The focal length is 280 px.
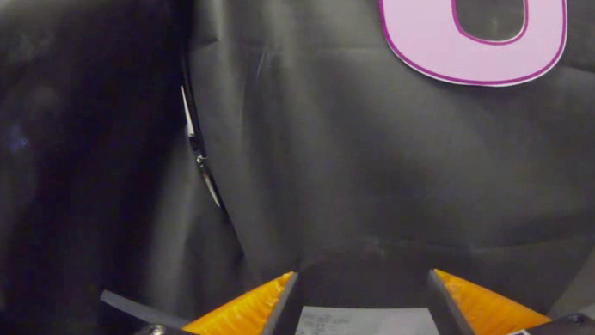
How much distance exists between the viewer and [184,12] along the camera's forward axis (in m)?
0.275

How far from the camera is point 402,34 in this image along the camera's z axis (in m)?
0.251

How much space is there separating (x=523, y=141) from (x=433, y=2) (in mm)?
217

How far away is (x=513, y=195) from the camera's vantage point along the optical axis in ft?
0.933

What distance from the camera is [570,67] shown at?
188 mm

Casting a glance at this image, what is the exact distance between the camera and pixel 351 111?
1.008 ft

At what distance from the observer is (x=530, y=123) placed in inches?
9.57

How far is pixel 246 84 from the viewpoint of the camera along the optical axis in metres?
0.315

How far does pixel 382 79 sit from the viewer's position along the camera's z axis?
284mm

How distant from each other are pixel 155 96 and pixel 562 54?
0.471 m

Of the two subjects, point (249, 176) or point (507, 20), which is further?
point (249, 176)

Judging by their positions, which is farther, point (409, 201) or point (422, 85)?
point (409, 201)

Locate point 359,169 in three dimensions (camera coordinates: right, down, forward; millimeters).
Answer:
(74, 2, 329)

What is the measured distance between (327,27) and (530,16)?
0.230 meters

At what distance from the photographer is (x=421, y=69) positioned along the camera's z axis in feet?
0.864

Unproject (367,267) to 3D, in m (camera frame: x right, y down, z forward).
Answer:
(0.092, 0.162, 0.364)

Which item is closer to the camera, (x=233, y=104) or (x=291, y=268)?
(x=233, y=104)

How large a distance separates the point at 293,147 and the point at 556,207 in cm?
37.6

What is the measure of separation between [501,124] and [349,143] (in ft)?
0.599

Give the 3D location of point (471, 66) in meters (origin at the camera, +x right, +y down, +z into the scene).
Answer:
(0.178, -0.127, 0.241)

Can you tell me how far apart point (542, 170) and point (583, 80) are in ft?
0.490
